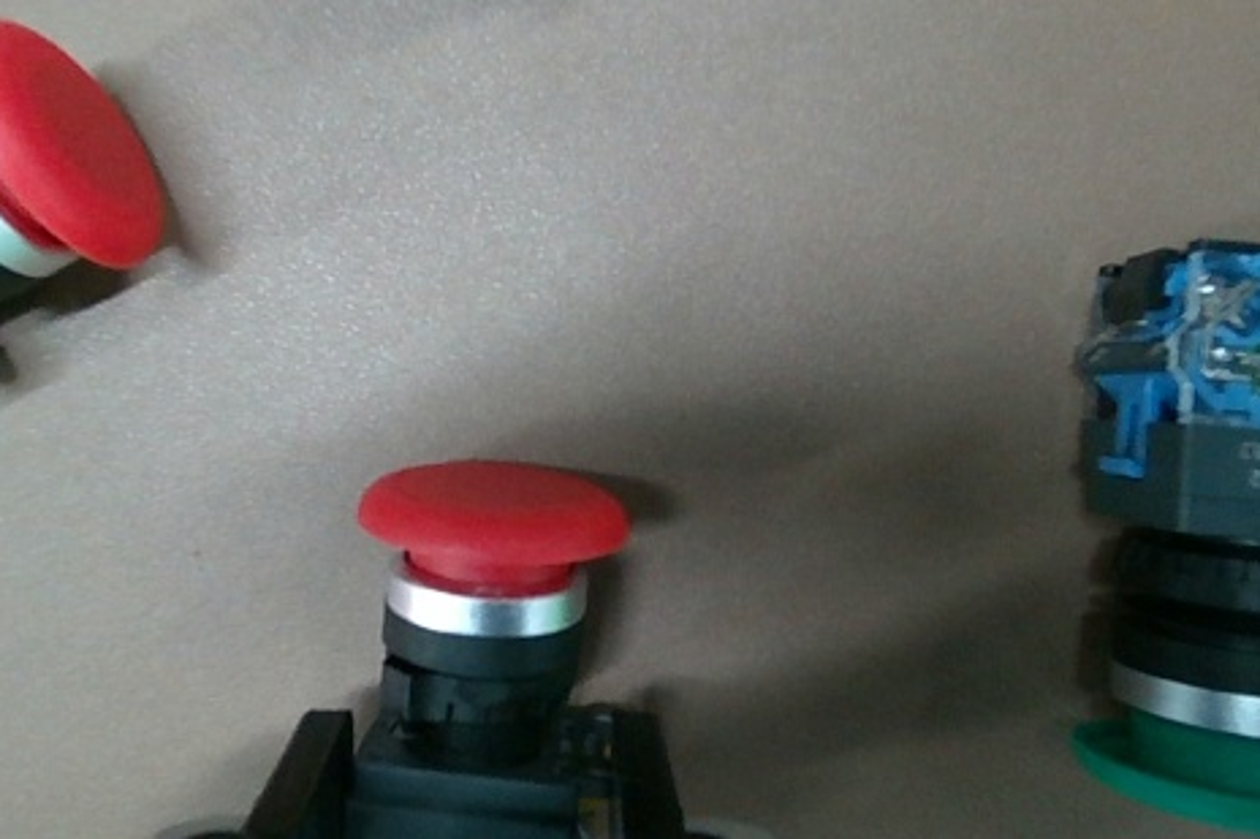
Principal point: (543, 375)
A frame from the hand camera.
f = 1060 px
Give the position of the red button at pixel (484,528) in the camera frame (x right, y up, z backward), in millimetres. (-8, -20, -141)
